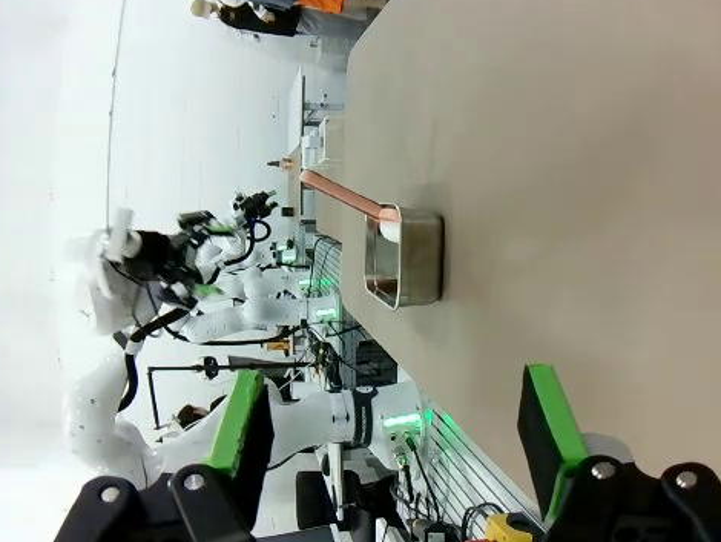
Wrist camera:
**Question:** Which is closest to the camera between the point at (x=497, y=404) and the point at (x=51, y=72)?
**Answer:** point at (x=497, y=404)

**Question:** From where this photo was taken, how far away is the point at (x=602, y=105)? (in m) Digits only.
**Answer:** 0.34

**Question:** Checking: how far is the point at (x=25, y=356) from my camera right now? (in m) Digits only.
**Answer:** 3.80

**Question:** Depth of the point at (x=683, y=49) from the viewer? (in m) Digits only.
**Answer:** 0.26

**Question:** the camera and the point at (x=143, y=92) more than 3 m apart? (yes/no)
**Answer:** yes

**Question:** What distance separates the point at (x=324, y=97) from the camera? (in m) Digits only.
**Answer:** 4.32

